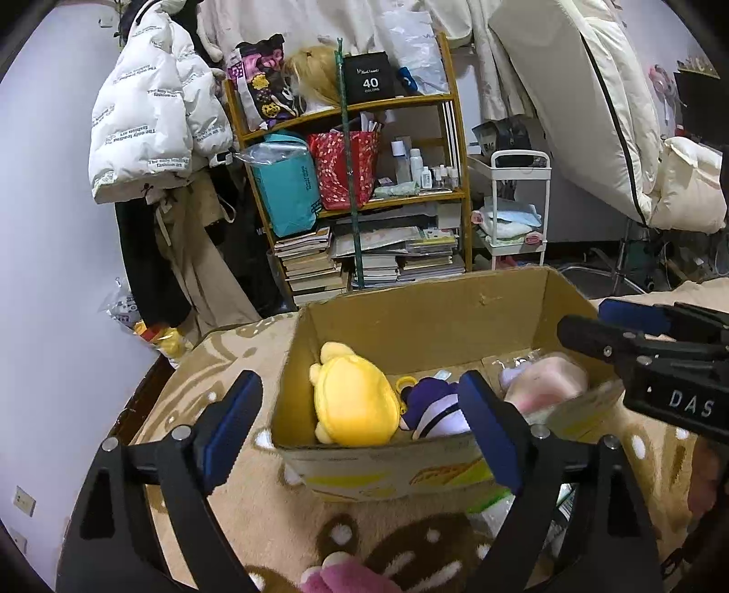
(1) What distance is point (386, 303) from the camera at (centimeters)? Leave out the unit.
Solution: 24.7
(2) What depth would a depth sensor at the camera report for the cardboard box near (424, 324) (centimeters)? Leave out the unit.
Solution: 25.9
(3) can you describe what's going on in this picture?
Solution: an open cardboard box with a few soft toys in it sits on a brown patterned blanket, with black and blue gripper fingers in front of it. behind it is a cluttered room with a shelf full of bags, bottles and stacks of papers. a white puffer jacket hangs on the left, and there's a white cart on the right.
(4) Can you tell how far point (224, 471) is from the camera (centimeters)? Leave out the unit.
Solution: 6.7
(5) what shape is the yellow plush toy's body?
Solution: rounded, kind of like an egg
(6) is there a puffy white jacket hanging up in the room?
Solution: yes, on the left
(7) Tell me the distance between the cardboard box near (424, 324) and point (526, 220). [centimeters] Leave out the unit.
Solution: 70.9
